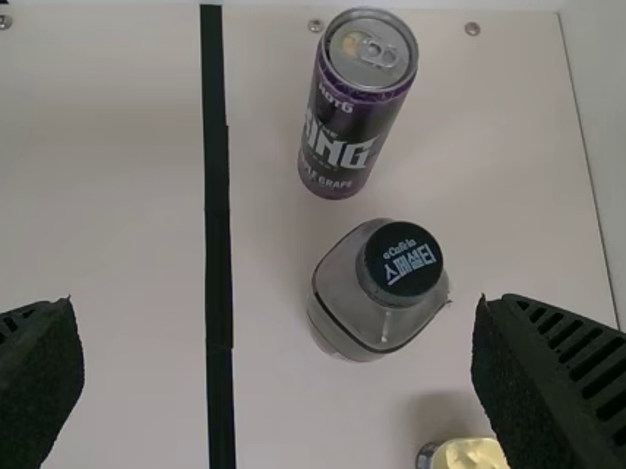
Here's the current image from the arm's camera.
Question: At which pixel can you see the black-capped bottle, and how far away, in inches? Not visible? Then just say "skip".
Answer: (379, 291), 10.6 inches

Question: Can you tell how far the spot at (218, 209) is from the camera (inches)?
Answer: 17.5

